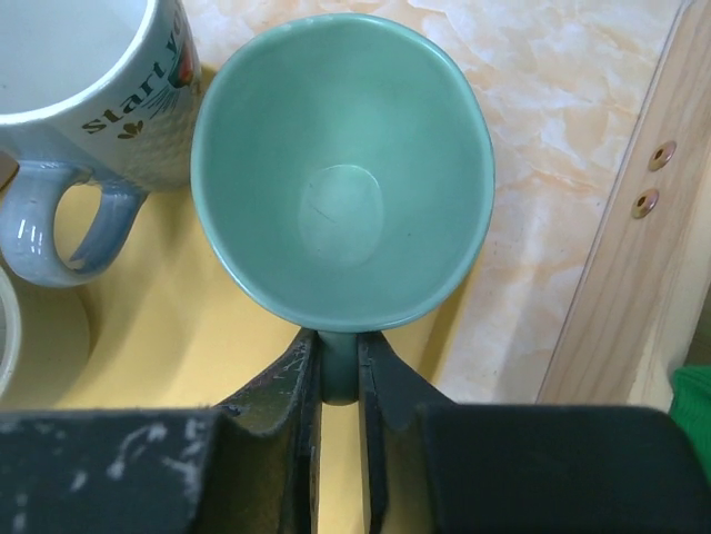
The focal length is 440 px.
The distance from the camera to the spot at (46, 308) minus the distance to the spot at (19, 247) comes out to 0.026 meters.
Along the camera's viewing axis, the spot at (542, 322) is 0.184 meters out.
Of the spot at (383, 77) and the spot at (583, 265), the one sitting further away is the spot at (583, 265).
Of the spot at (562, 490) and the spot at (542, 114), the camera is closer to the spot at (562, 490).
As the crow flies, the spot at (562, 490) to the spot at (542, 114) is 0.204 meters.
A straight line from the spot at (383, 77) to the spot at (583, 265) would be 0.120 meters long.
